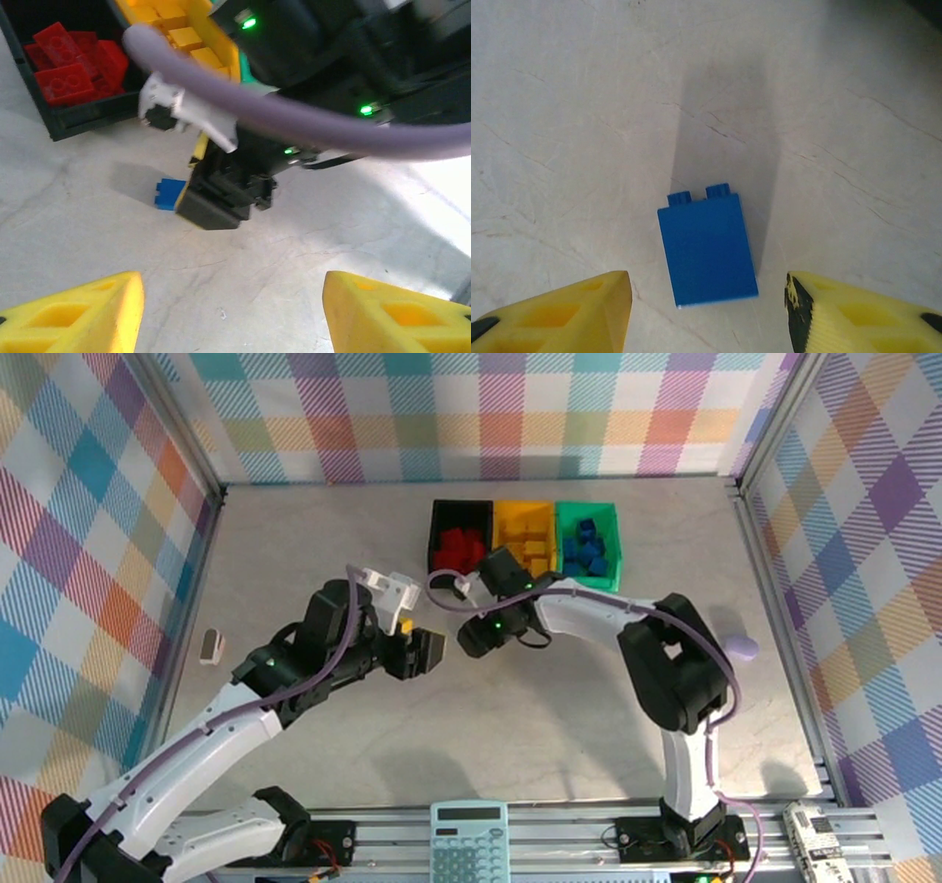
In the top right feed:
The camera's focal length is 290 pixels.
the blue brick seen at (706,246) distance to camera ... 4.2 inches
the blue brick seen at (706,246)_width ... 1.3 inches
